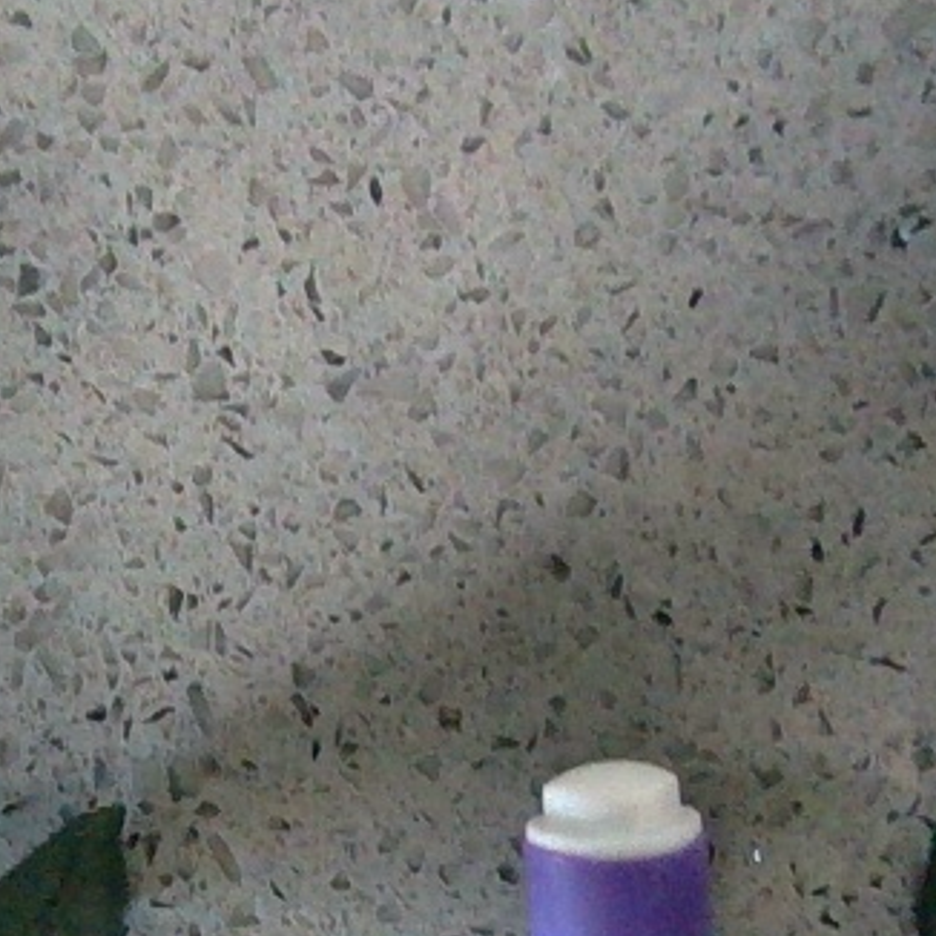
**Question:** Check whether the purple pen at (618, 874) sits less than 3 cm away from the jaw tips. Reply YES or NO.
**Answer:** YES

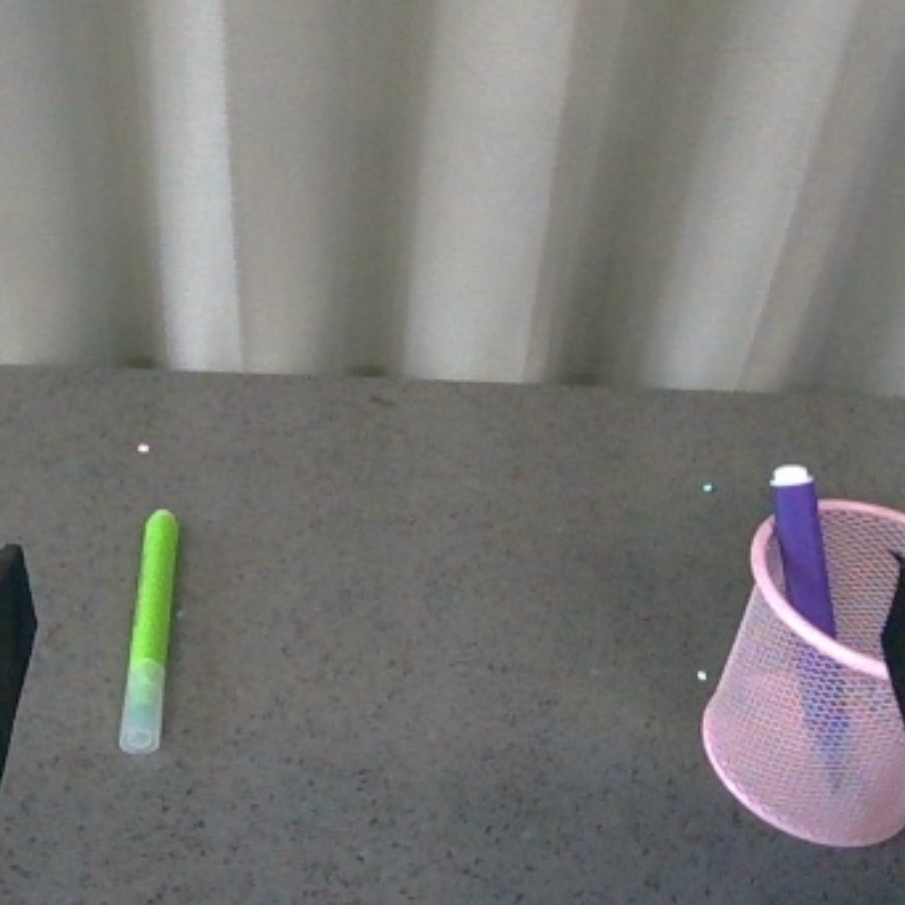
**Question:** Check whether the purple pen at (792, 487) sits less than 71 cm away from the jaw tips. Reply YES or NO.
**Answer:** YES

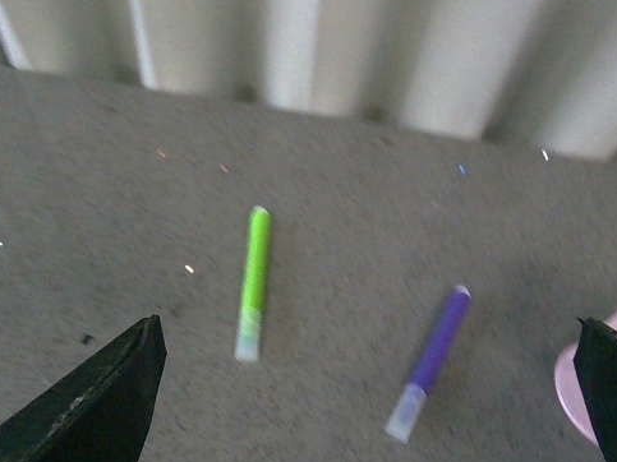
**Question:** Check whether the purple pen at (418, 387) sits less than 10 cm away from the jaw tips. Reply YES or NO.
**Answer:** NO

